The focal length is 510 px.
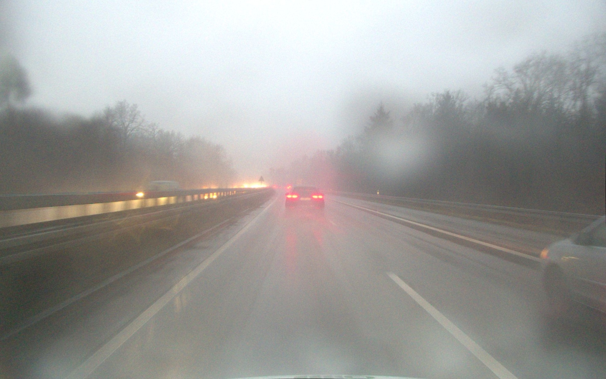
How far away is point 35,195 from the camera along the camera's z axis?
23.9 feet

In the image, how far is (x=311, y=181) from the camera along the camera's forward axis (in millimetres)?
22696

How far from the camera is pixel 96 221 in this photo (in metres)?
9.17

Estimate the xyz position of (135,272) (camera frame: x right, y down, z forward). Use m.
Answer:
(-2.94, 1.39, 8.66)

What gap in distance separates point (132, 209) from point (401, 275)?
6609mm

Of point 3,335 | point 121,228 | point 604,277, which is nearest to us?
point 3,335

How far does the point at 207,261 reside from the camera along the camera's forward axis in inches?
413

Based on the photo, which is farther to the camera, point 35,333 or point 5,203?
point 5,203

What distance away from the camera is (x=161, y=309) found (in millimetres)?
6503

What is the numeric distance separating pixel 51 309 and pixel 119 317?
2.42 ft

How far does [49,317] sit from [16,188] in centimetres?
288

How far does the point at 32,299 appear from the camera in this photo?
19.3ft

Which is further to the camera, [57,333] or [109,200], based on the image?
[109,200]

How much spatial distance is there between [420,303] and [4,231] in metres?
5.70

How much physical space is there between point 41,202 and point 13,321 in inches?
103

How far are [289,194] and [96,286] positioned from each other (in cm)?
1577

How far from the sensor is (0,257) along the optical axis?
560 cm

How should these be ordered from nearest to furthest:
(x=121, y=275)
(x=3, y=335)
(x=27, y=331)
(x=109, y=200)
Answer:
(x=3, y=335) → (x=27, y=331) → (x=121, y=275) → (x=109, y=200)

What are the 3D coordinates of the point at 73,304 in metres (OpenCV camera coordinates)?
(-2.90, 1.38, 6.29)

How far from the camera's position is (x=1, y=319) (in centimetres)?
516

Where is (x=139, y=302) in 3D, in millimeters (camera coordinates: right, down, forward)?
(-2200, 1437, 6644)

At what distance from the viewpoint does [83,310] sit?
20.7ft

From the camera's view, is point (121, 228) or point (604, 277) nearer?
point (604, 277)
